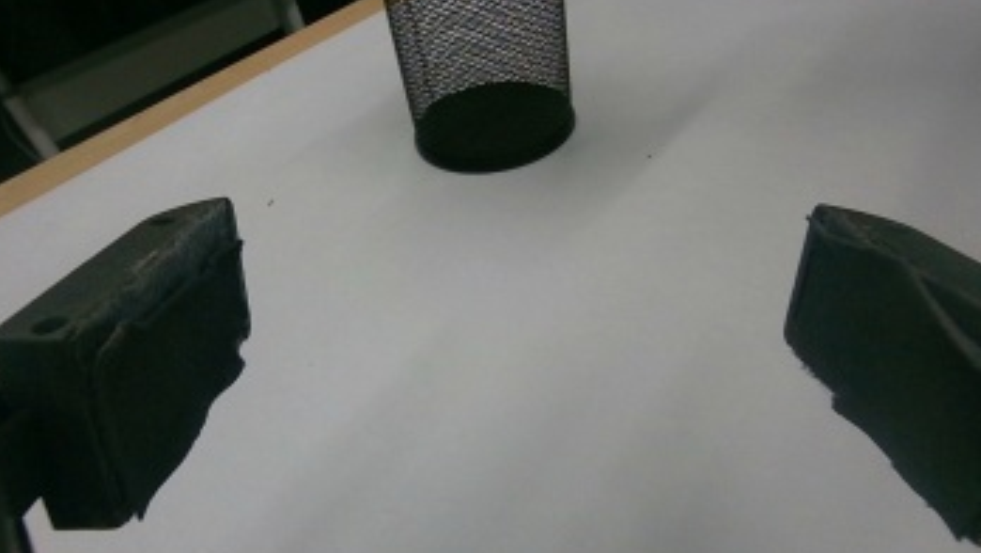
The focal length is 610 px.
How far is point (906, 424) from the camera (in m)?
0.073
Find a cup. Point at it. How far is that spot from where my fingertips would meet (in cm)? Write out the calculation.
Where the fingertips would meet: at (528, 265), depth ≈ 11.2 cm
Cup: at (480, 43), depth ≈ 25.7 cm
Forward = object depth - fingertip depth = 25.7 - 11.2 = 14.5 cm
Right of the fingertips ≈ -0.7 cm
Down from the fingertips ≈ -9.0 cm
Distance = √(forward² + right² + down²) = √(14.5² + (-0.7)² + (-9.0)²) = 17.1 cm
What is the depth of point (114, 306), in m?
0.068
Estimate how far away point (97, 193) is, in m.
0.347
